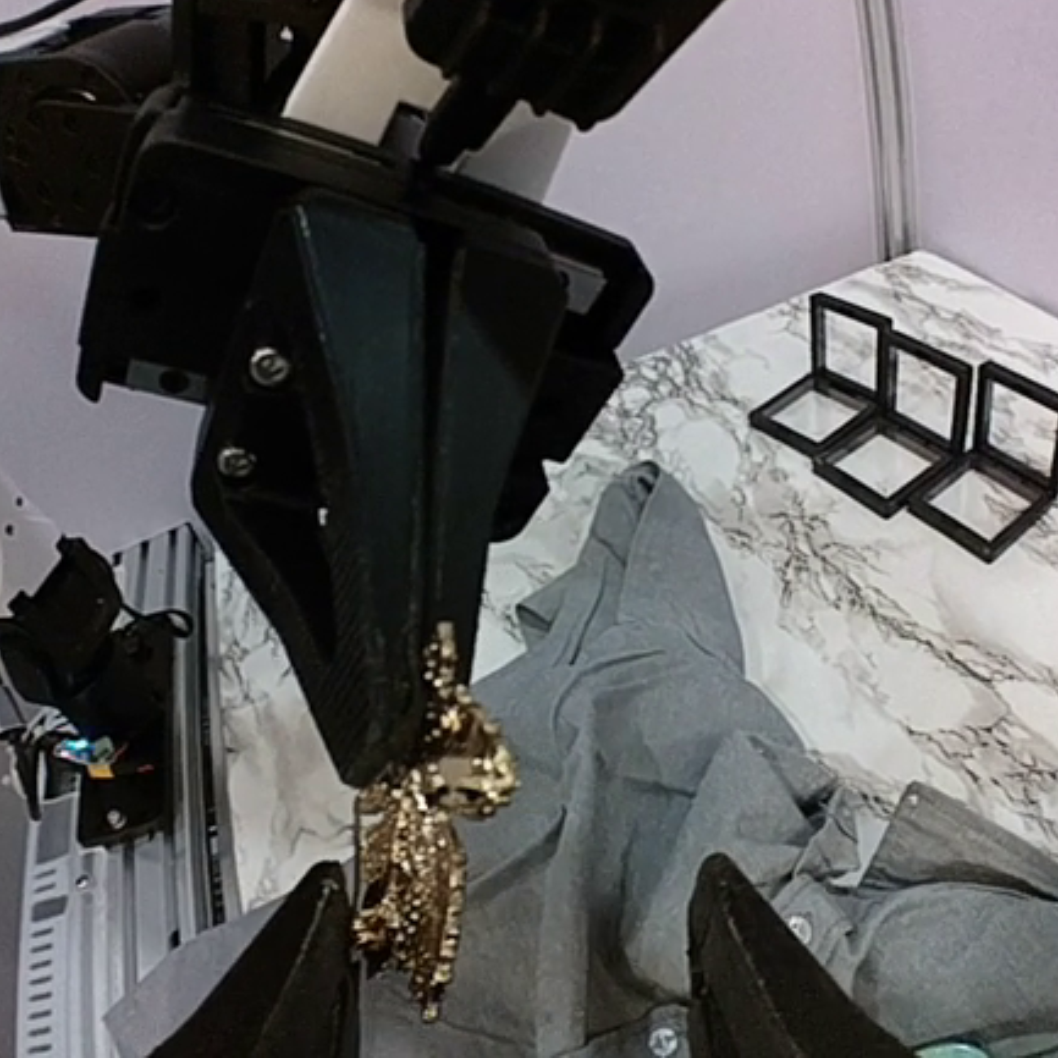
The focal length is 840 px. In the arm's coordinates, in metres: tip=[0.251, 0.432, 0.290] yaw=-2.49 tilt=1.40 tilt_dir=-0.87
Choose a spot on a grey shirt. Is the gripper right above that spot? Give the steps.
Grey shirt: at (660, 763)
Where the gripper would land: (518, 898)
Error right in the picture ≈ 0.008 m
Error up in the picture ≈ 0.171 m
Picture right, in the arm's axes = (cos(yaw), sin(yaw)) = (cos(-2.49), sin(-2.49)) = (-0.795, -0.606)
Picture up, in the arm's axes = (-sin(yaw), cos(yaw)) = (0.606, -0.795)
Move = error right * picture right + error up * picture up = 0.008 * (-0.795, -0.606) + 0.171 * (0.606, -0.795) = (0.097, -0.141) m
Target = tip + move = (0.251, 0.432) + (0.097, -0.141) = (0.348, 0.291) m
Distance to move = sqrt(0.097^2 + (-0.141)^2) = 0.171 m
Lined up (within 0.02 m)? 0.171 >= 0.02, so no
